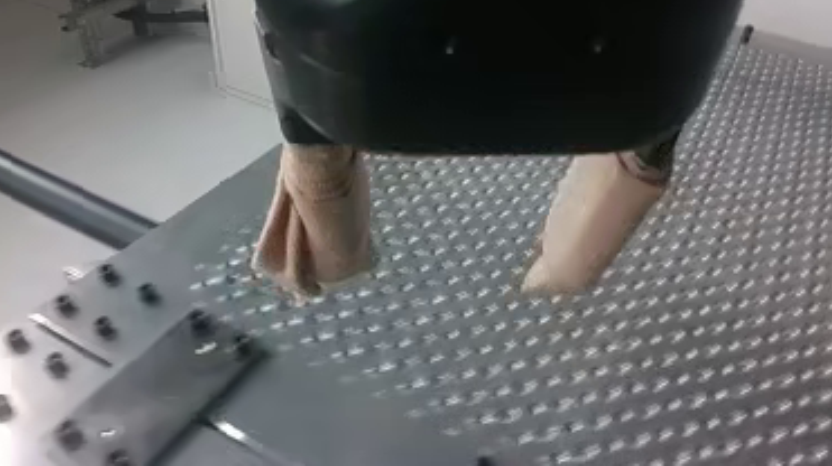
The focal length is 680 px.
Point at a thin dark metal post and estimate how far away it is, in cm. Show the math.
Position in the image: (106, 222)
Edges: (32, 207), (48, 173)
Apparent size = √((48 - 32)² + (207 - 173)²) = 38 px
Physical size ≈ 2.9 cm
Depth = focal length · physical size / apparent size = 680 · 2.9 / 38 = 51.9 cm
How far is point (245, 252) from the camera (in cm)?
43.0
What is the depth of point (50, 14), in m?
2.29
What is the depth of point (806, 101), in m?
0.65
